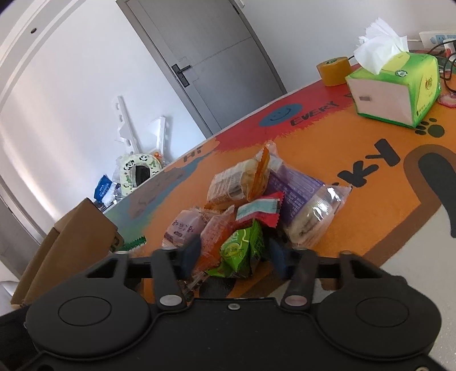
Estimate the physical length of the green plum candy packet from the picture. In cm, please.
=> 4.8 cm
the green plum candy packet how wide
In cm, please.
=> 2.9 cm
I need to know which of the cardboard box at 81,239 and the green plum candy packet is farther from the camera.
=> the cardboard box
